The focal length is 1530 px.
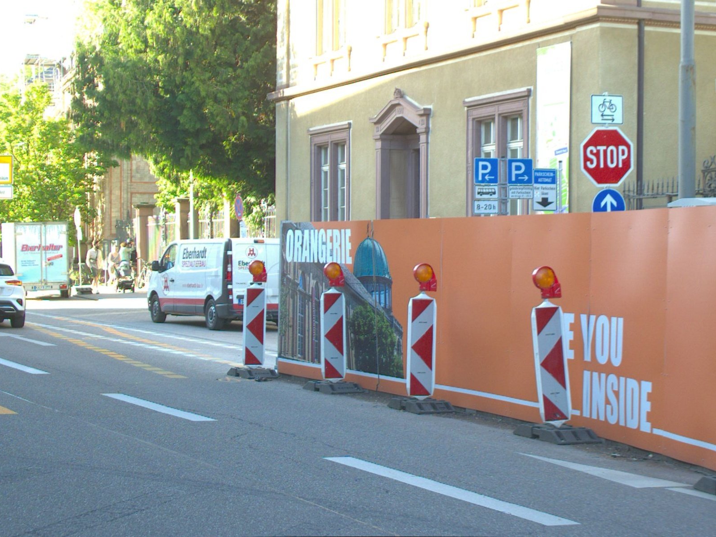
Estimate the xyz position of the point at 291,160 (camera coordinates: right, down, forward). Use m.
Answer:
(-1.79, -2.91, 41.59)

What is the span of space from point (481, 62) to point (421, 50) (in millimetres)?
3017

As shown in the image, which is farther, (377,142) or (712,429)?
(377,142)

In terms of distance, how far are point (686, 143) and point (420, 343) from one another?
510 inches

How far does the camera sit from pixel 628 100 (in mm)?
22956

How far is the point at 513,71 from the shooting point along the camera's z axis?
3022 centimetres

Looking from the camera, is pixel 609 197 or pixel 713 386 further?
pixel 609 197

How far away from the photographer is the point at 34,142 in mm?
63270

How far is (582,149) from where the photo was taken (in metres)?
27.8

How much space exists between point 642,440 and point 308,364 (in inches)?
304

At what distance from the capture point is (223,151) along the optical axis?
44443 mm

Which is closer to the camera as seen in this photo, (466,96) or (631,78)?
(631,78)

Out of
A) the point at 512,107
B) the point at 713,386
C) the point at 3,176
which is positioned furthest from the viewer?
the point at 3,176

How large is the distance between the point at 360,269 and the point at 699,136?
27.6 ft

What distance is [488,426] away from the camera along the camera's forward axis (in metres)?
14.2

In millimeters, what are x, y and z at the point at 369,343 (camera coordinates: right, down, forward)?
(117, 764, 15850)

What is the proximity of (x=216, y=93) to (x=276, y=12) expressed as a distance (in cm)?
460

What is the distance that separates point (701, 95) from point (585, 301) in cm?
1143

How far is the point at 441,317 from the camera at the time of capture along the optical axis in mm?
15990

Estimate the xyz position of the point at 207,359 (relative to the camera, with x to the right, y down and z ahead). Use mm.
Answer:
(-2248, 1352, 22980)

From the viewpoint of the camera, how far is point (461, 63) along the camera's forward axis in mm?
32281

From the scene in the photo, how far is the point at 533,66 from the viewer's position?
29.6 m

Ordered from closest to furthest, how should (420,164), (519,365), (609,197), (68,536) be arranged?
(68,536)
(519,365)
(609,197)
(420,164)
